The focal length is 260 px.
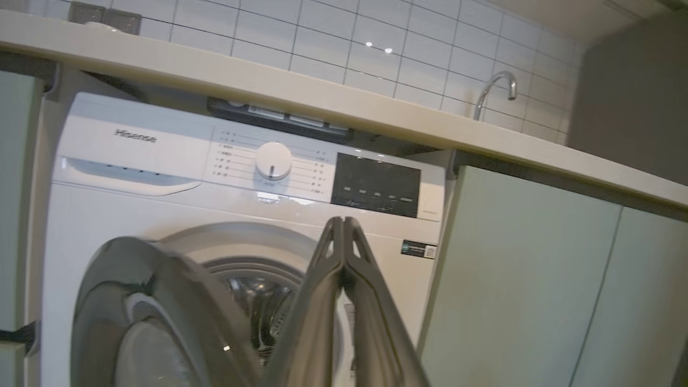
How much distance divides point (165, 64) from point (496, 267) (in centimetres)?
59.0

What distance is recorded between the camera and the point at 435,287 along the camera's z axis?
1.412ft

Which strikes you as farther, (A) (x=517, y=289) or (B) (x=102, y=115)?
(A) (x=517, y=289)

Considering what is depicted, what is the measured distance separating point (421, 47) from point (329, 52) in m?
0.30

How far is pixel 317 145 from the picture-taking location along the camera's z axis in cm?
42.5

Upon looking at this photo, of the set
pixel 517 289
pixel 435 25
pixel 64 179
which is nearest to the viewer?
pixel 64 179

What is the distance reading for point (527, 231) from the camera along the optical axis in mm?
447

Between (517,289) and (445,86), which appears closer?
(517,289)

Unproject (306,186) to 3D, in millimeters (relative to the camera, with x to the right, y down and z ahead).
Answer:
(-55, -1, 412)

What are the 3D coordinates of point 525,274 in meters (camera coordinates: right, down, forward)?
(0.320, 0.152, 0.450)

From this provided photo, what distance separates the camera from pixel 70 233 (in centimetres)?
36.8

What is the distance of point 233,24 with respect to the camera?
0.73 m

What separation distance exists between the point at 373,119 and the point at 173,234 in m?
0.34

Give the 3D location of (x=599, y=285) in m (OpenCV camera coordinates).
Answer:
(0.491, 0.187, 0.477)

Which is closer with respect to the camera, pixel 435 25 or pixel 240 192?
pixel 240 192

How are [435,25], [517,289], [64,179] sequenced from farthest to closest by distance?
[435,25], [517,289], [64,179]

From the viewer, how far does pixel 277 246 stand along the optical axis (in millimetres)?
408

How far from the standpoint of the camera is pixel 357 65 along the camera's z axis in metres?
0.81

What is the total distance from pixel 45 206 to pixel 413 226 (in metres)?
0.56

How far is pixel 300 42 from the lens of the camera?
0.77 metres

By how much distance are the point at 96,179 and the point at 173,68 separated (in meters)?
0.20

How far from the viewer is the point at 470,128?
0.42 metres

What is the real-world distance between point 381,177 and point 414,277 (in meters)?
0.17
